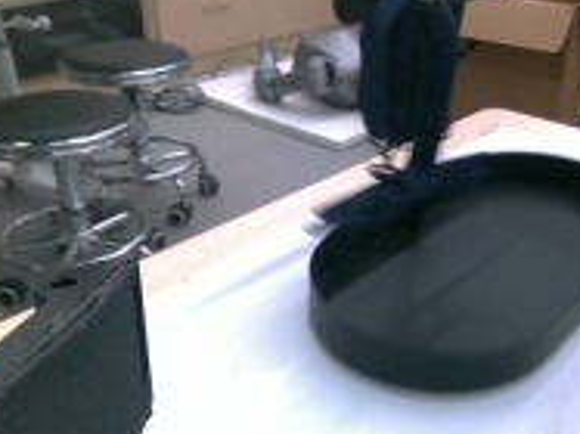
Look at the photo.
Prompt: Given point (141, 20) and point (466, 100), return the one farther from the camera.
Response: Point (141, 20) is the more distant one.

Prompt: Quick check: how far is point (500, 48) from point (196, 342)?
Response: I'd say 1.89 meters.

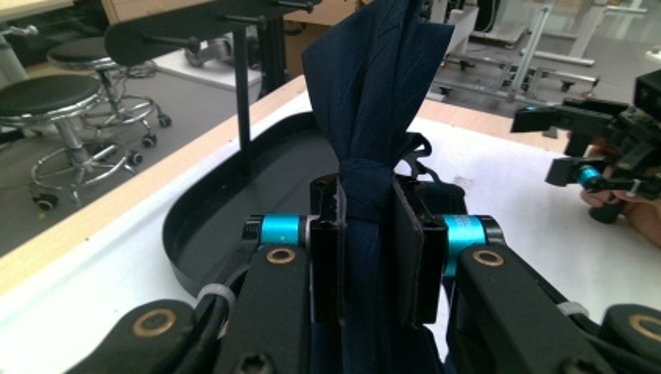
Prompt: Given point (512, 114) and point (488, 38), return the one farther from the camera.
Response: Point (488, 38) is the more distant one.

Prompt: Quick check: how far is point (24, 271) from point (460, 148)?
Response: I'd say 0.50 meters.

